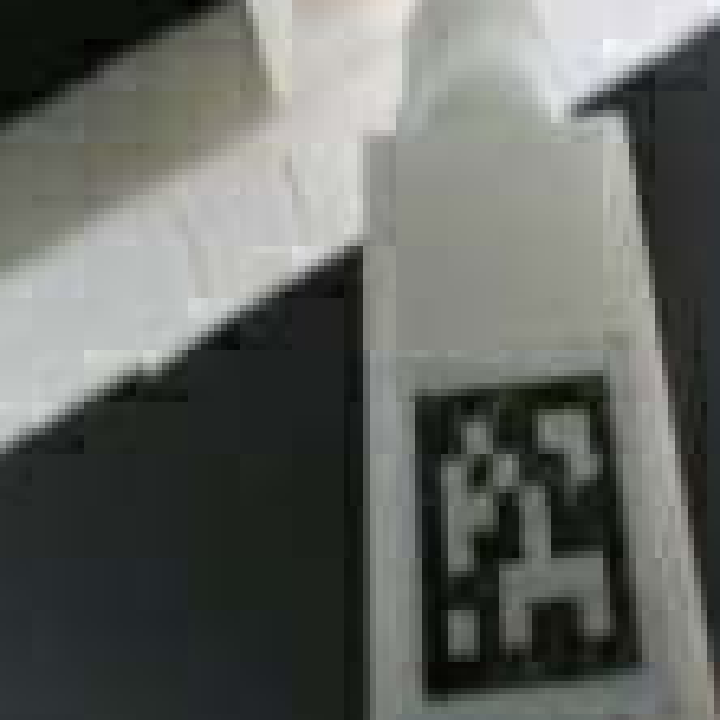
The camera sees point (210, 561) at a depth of 27.3 cm.
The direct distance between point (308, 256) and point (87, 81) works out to 5.1 cm.
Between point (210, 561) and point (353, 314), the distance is 5.6 cm.
